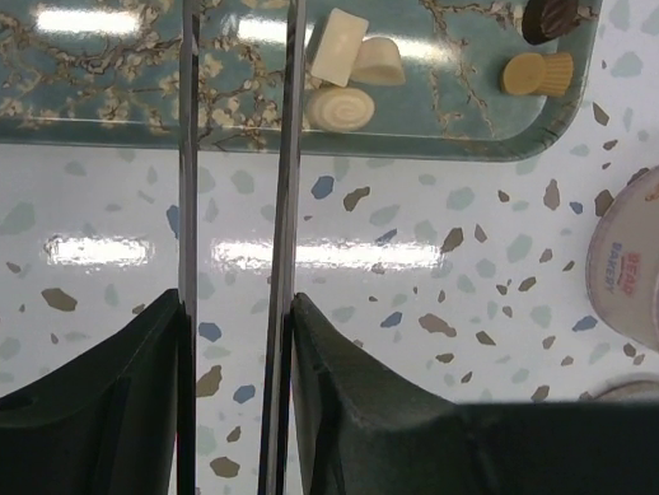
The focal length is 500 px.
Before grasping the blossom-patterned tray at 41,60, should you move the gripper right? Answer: no
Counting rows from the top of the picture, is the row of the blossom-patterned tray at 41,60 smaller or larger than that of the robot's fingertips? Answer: smaller
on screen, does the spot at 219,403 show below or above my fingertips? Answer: below
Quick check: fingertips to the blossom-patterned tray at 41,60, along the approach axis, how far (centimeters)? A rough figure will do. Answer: ~15 centimeters
